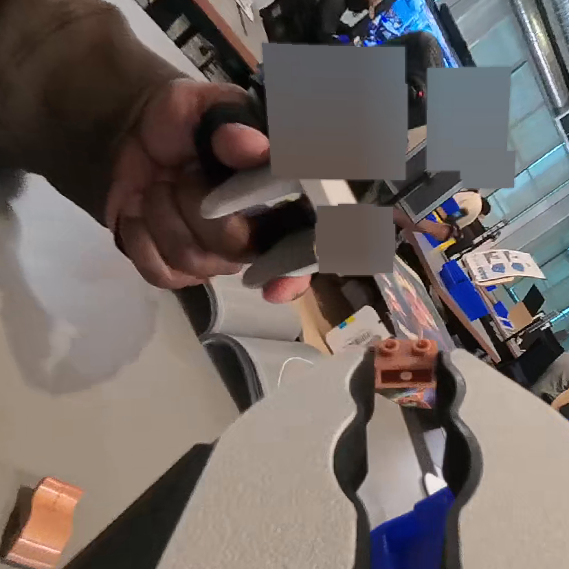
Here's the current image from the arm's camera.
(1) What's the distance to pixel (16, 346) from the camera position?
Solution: 296 millimetres
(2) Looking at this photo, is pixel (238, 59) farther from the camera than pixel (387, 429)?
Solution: Yes
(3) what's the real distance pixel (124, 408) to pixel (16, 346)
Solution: 58 millimetres
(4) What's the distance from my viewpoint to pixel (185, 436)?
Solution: 340 millimetres
